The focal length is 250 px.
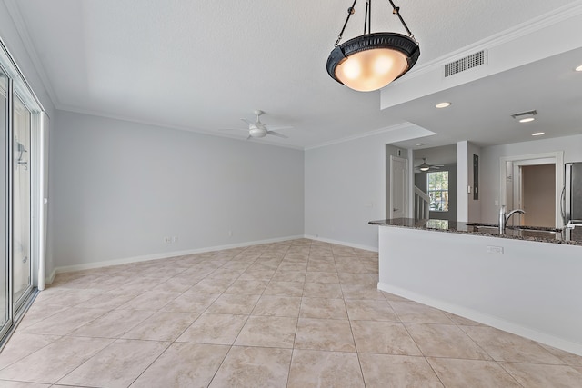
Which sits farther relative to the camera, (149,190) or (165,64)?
(149,190)

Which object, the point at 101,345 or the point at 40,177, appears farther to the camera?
the point at 40,177

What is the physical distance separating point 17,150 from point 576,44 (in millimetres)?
5170

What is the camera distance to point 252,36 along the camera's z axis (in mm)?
2221

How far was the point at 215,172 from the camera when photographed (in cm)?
561

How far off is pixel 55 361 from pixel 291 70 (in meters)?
3.34

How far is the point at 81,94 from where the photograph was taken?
359 centimetres

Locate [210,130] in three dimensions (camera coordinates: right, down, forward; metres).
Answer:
(-1.73, -1.37, 5.36)

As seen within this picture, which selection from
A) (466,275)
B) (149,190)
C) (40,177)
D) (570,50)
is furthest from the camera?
(149,190)

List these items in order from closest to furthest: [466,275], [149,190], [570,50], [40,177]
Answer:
1. [570,50]
2. [466,275]
3. [40,177]
4. [149,190]

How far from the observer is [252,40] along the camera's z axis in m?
2.27

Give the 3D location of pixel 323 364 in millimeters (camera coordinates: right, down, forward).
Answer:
(242, 1284, 1869)

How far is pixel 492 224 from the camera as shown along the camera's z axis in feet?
10.4

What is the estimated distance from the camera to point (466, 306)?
262 centimetres

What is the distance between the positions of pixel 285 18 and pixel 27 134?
3441 mm

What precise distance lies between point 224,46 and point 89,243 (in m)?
4.05

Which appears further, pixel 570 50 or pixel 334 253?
pixel 334 253

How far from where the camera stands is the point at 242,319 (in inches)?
100

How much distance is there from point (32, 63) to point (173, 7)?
1.96 metres

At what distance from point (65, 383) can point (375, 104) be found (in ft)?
14.4

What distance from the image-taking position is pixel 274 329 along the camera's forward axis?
7.74ft

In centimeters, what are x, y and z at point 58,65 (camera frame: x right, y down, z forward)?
(-262, -145, 281)

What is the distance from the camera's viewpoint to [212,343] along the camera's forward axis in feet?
7.03
